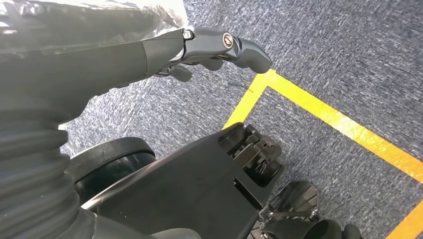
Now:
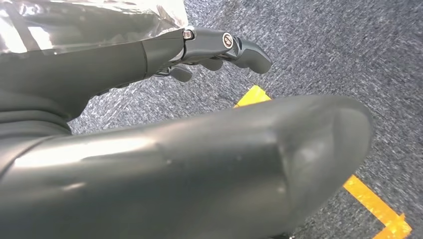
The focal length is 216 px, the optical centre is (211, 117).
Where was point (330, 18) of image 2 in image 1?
out of view
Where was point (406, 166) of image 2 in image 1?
out of view
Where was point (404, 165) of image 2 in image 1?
out of view
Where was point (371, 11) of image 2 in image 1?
out of view
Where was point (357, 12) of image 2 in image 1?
out of view
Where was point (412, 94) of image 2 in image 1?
out of view
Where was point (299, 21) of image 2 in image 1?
out of view
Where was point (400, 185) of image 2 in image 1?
out of view
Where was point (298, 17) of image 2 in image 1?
out of view
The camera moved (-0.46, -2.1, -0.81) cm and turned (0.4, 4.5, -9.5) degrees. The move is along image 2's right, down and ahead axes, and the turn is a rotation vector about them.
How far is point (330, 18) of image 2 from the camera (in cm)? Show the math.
Same point in image 1: out of view, so can't triangulate
Depth ≈ 49.1 cm
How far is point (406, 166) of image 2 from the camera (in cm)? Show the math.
Same point in image 1: out of view, so can't triangulate
Depth ≈ 43.9 cm
